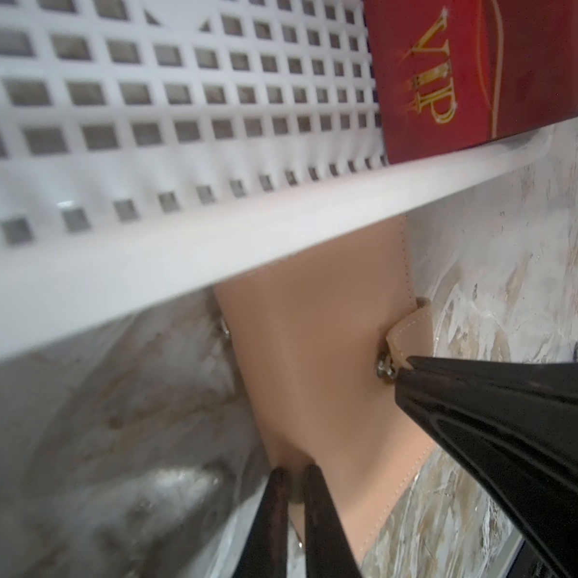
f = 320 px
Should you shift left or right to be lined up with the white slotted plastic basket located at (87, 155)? left
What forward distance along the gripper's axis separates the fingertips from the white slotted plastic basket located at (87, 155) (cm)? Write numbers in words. one centimetre
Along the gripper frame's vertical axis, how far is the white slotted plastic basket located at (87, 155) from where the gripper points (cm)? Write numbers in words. eight centimetres up
